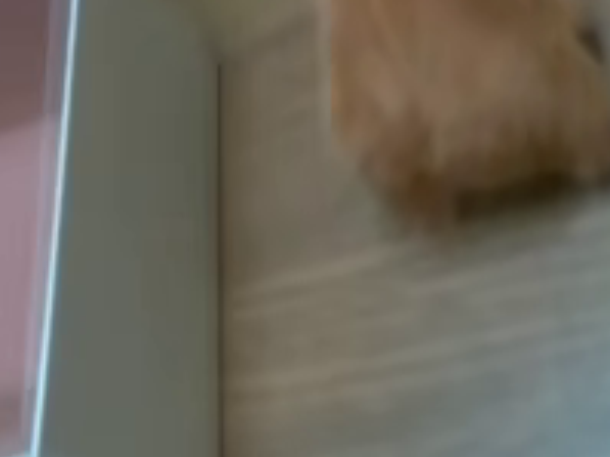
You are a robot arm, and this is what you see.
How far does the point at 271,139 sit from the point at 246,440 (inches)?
The segment joining the point at 246,440 and the point at 271,139 has a length of 4.5 inches.
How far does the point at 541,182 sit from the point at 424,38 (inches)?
The segment joining the point at 424,38 and the point at 541,182 has a length of 2.9 inches.
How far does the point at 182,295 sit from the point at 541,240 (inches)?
The segment joining the point at 541,240 and the point at 182,295 has a length of 4.5 inches.
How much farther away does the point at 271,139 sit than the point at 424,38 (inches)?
Measured from the camera, the point at 271,139 sits behind the point at 424,38 by 4.1 inches.
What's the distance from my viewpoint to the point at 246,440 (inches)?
From the lens, the point at 246,440 is about 12.7 inches away.
